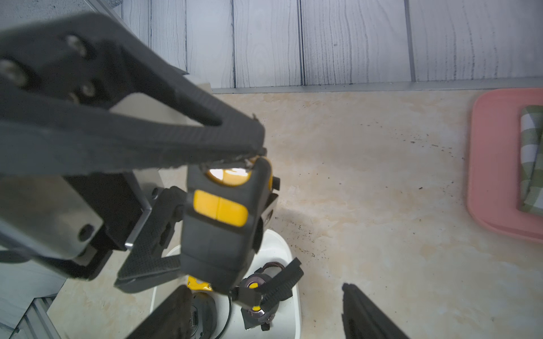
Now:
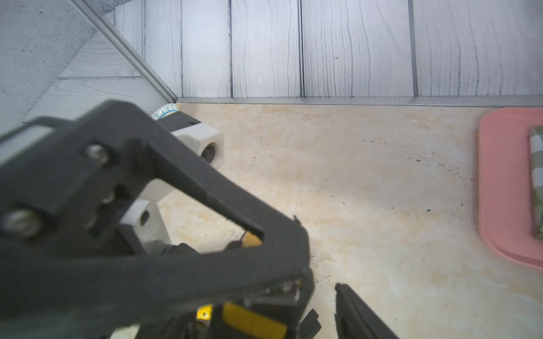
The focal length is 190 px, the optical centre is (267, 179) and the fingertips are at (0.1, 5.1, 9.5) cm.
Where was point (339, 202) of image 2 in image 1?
[336, 183]
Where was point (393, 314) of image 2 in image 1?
[384, 283]
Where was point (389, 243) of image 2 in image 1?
[382, 219]
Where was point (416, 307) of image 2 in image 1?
[405, 276]
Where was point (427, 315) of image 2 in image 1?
[415, 283]
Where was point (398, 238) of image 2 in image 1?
[391, 214]
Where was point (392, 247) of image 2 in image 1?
[385, 223]
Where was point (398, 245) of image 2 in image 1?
[391, 221]
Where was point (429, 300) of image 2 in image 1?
[418, 269]
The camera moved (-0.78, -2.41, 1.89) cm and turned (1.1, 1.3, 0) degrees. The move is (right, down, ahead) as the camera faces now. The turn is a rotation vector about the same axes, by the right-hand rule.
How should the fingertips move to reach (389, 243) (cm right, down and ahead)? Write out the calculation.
Same point in image 1: (382, 219)
Lens distortion: small, but non-square pixels can throw off triangulation
Depth by eye ≈ 28.0 cm
Right of the camera ≈ 17.9 cm
Down from the camera ≈ 8.7 cm
From the fingertips = (right, down, depth) - fingertips = (17.9, 8.7, 28.0) - (0.1, 5.1, 9.5) = (17.8, 3.6, 18.5) cm
Between the fingers? no
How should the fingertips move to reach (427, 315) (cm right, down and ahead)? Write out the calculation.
Same point in image 1: (415, 283)
Lens distortion: small
Without the rotation = (415, 283) rotated by (-1.1, -1.3, 0) degrees = (410, 286)
Shift in y = 286 - 315 = -29 px
Pixels from centre = 286 - 179 = 107 px
Depth = (focal length × move down - pixels from centre × move ahead) / shift = (190 × (-2.41) - 107 × 1.89) / (-29) = (-457.9 - 202.23) / (-29) = -660.13 / (-29) = 22.8 cm
Right of the camera ≈ 19.2 cm
Down from the camera ≈ 15.1 cm
From the fingertips = (right, down, depth) - fingertips = (19.2, 15.1, 22.8) - (0.1, 5.1, 9.5) = (19.1, 10.0, 13.3) cm
Between the fingers? no
